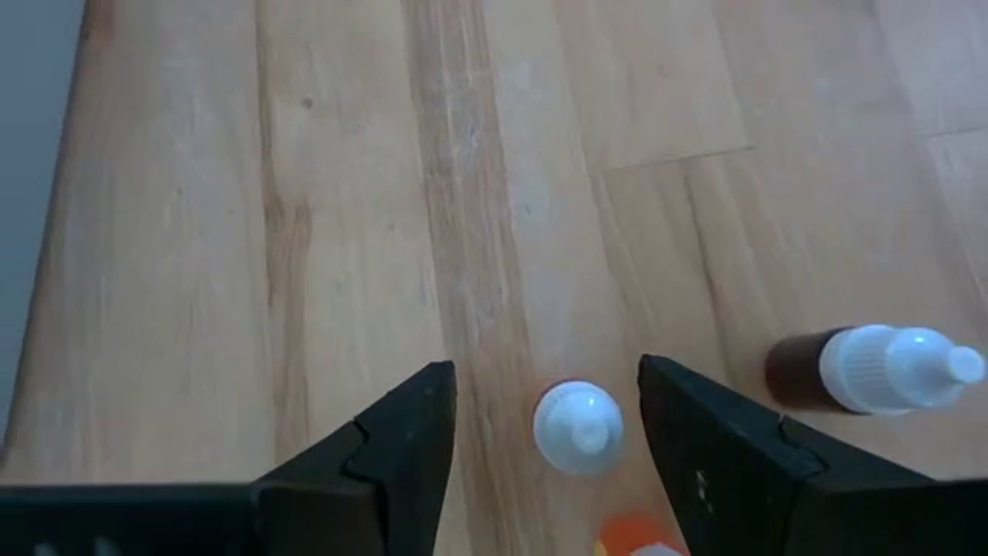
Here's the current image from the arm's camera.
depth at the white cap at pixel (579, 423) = 3.6 inches
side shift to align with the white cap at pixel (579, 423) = right by 0.2 inches
